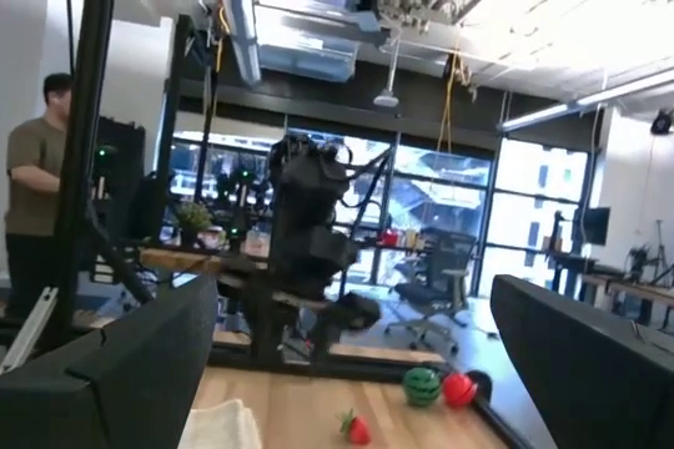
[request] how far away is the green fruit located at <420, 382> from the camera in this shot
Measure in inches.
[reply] 26.7
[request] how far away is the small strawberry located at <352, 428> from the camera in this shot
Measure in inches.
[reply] 21.6
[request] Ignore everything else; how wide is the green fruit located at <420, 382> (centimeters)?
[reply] 6.0
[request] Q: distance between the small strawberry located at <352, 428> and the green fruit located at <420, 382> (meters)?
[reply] 0.177
